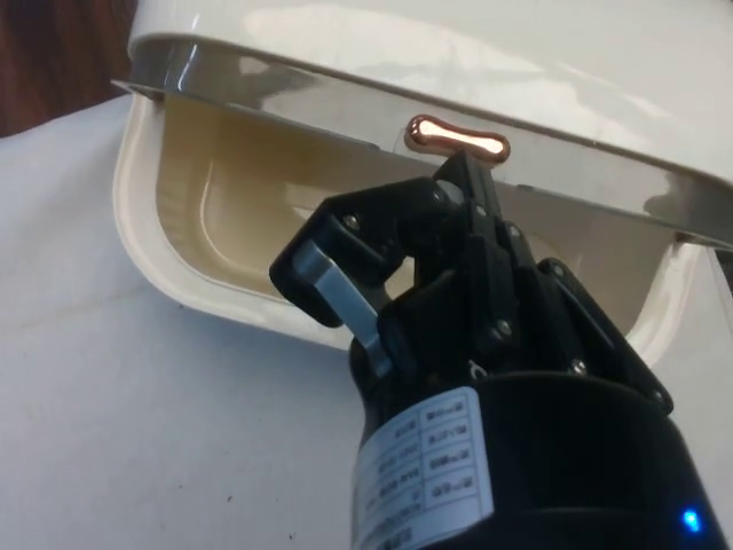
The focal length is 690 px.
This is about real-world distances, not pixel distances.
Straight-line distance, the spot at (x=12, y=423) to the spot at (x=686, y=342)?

about 0.532 m

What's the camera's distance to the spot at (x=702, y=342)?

about 0.560 m

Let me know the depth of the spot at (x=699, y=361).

about 0.560 m

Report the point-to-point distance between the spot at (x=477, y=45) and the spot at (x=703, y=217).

about 0.131 m

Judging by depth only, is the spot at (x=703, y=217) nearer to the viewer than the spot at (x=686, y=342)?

yes

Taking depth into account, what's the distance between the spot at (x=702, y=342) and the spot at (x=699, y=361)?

about 0.016 m

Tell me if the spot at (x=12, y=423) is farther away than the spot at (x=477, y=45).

yes

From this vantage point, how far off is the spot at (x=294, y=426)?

about 0.551 m

